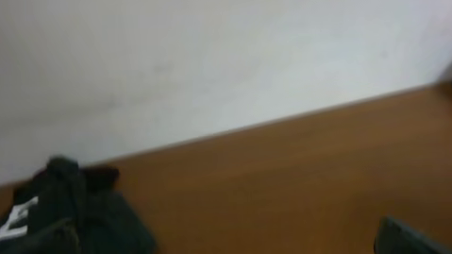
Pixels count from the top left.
What's the lateral misalignment of the cloth at pixel [68, 244] relative to the jaws?

left by 4.6 cm

How far is the cloth at pixel [68, 244] from me, looking through this camera?

8.9 cm

